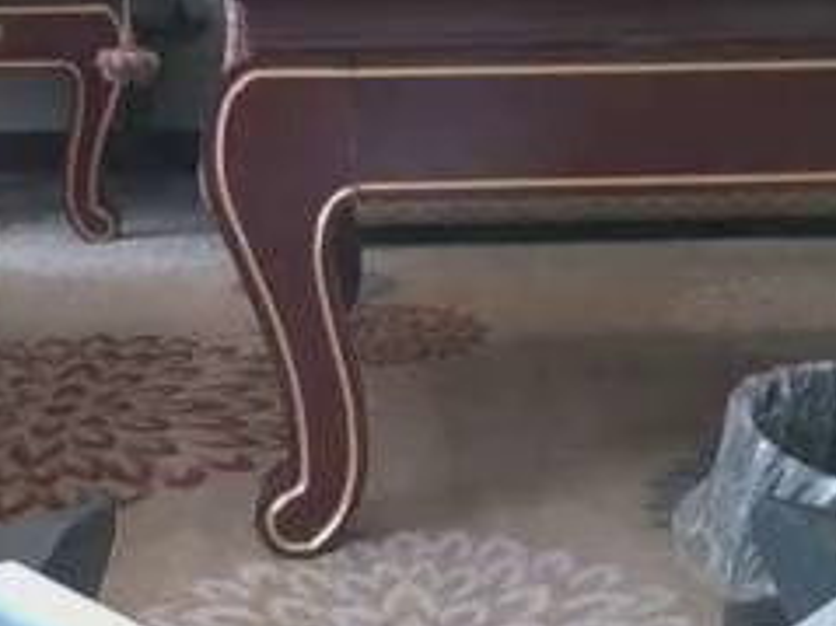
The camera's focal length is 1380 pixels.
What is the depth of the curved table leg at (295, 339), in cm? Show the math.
Actual span ≈ 38.7 cm
Edges: (267, 92), (319, 551)
Apparent span = √((319 - 267)² + (551 - 92)²) = 462 px
Depth = focal length · actual span / apparent span = 1380 · 38.7 / 462 = 115.6 cm
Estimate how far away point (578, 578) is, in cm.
110.0
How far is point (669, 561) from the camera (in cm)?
113.3
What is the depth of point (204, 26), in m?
2.60
